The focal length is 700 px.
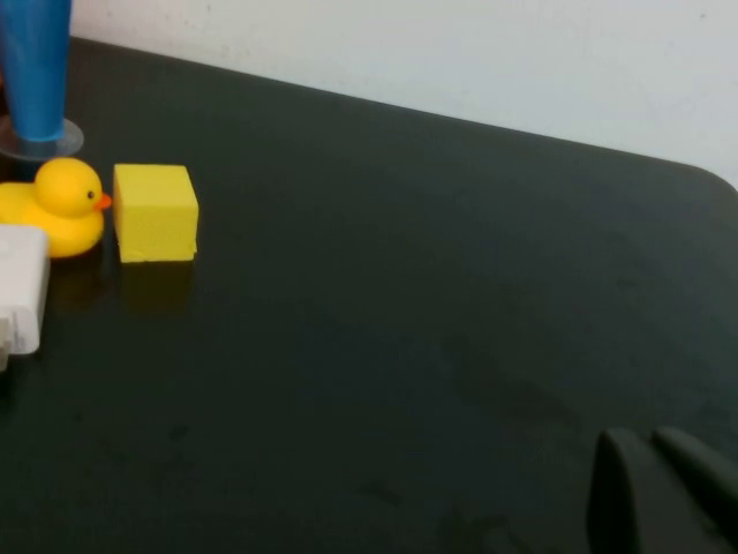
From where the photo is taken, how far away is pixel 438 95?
0.613 meters

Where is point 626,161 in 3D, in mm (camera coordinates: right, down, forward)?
(236, -119, 640)

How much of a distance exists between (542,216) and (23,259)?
0.356 m

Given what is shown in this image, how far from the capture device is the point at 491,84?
1.992 ft

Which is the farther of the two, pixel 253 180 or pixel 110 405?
pixel 253 180

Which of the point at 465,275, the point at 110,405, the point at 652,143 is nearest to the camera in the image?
the point at 110,405

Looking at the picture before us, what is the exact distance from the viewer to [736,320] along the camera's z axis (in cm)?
48.9

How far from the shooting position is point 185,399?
32.2 centimetres

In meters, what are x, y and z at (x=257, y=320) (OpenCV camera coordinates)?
(-0.058, 0.015, 0.371)

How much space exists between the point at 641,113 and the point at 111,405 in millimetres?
523

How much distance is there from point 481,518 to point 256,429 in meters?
0.108

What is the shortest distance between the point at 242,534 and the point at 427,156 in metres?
0.354

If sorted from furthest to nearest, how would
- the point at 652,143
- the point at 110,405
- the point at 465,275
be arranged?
the point at 652,143 > the point at 465,275 > the point at 110,405

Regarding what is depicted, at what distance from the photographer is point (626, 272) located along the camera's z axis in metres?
0.498

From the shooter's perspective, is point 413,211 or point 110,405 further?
point 413,211

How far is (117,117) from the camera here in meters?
0.485

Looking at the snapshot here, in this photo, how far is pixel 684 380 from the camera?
0.424 metres

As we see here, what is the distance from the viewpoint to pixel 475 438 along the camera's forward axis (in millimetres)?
347

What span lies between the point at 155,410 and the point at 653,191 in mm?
471

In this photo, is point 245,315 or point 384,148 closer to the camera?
point 245,315

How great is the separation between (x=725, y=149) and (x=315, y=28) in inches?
15.46

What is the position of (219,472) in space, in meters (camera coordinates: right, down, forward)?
(-0.062, 0.077, 0.298)

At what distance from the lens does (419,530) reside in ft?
0.988
